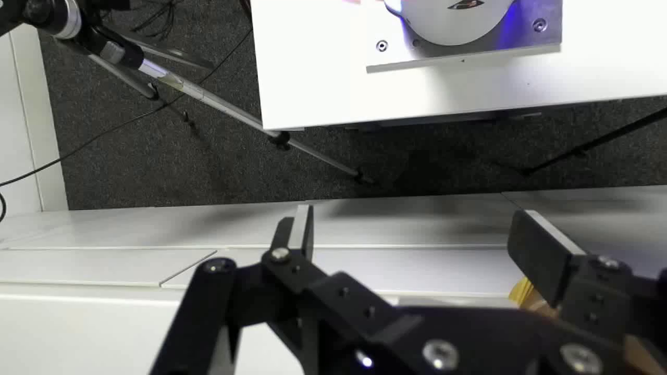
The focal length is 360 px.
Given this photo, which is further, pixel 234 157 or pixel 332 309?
pixel 234 157

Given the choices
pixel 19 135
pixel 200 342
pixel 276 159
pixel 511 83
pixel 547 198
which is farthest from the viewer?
pixel 19 135

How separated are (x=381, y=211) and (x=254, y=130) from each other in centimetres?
66.7

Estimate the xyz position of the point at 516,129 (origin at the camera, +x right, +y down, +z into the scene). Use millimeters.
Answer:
(606, -184, 1150)

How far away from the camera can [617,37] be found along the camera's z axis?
1.491 ft

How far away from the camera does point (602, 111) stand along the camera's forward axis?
3.565ft

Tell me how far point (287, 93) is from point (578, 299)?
0.52 meters

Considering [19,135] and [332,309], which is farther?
[19,135]

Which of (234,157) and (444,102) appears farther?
(234,157)

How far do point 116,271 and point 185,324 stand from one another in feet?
2.00

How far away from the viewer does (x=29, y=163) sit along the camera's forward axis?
1.52m

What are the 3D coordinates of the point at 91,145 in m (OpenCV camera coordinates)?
(-1.051, -0.184, 1.586)

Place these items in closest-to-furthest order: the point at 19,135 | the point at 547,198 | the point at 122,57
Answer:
the point at 122,57, the point at 547,198, the point at 19,135

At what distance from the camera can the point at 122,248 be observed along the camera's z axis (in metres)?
0.76

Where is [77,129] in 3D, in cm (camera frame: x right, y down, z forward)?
(-111.8, -25.8, 159.5)

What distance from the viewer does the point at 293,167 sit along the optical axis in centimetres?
135.6

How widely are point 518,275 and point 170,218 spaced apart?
0.97 metres

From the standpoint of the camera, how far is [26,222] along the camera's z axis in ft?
4.10

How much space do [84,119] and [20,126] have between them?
232 millimetres

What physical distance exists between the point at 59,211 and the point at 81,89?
1.757 ft

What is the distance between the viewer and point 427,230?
0.71 m

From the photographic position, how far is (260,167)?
54.70 inches

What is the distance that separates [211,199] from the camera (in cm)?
146.1
